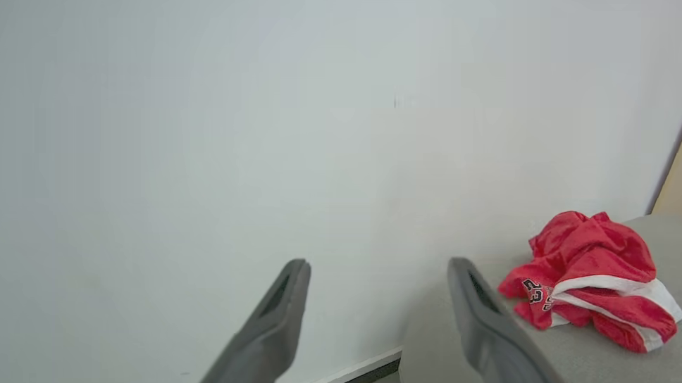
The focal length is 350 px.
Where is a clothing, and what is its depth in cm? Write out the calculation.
Position in the image: (587, 281)
Endpoints: (529, 241), (671, 337)
Size in the image = √((671 − 529)² + (337 − 241)²) = 171 px
Physical size ≈ 23.4 cm
Depth = focal length × physical size / size in the image = 350 × 23.4 / 171 = 47.9 cm
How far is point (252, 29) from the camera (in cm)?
39.9
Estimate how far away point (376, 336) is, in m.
0.767
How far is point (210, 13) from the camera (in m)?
0.370
